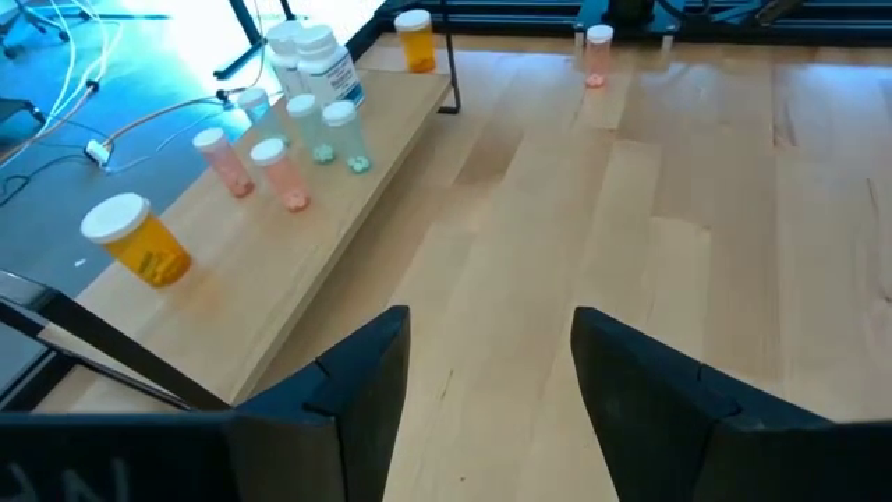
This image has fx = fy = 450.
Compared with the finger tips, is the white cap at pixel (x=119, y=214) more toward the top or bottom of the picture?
top

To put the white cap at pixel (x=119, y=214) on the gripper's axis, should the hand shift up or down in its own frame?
down

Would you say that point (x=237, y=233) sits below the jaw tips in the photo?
no

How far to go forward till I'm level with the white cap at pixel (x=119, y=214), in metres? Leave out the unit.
0.219

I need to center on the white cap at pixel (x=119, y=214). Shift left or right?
left

